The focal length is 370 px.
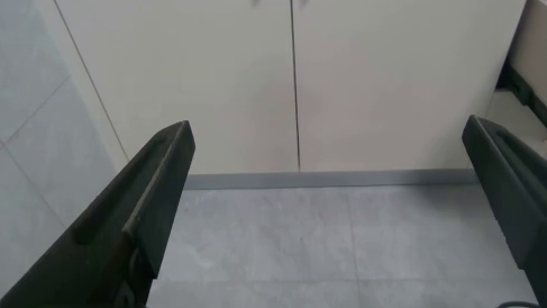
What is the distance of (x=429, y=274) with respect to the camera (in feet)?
2.51

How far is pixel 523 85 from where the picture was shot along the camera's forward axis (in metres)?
0.61

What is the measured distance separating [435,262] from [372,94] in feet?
1.31

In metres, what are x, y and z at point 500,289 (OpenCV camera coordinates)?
(0.476, 0.285, 0.724)

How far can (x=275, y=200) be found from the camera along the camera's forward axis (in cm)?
96.7

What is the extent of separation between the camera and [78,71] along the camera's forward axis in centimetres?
71.3

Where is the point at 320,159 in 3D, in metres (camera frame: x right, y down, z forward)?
(0.110, 0.012, 0.845)

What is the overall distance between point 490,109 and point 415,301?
42.7 cm

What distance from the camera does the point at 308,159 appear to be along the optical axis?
0.85m

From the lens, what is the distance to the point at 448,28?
0.61 meters

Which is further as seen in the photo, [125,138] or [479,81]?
[125,138]

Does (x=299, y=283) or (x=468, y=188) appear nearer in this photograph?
(x=299, y=283)

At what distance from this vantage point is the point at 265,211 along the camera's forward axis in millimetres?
940

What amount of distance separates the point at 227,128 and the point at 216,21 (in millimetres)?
236

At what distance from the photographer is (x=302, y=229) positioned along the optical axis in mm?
884

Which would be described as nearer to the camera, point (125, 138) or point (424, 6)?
point (424, 6)

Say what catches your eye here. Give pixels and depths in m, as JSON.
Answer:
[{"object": "cabinet doors", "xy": [281, 42], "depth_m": 0.652}]

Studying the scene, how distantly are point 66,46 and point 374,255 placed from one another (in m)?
0.75
